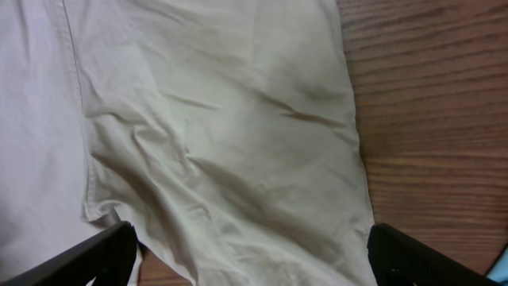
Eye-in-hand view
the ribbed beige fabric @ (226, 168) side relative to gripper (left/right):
left
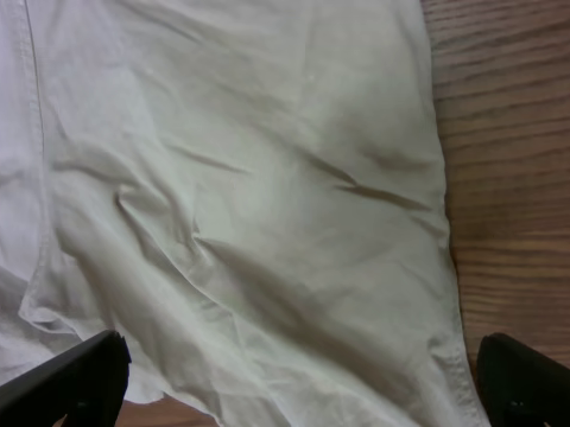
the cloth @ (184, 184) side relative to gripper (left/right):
left
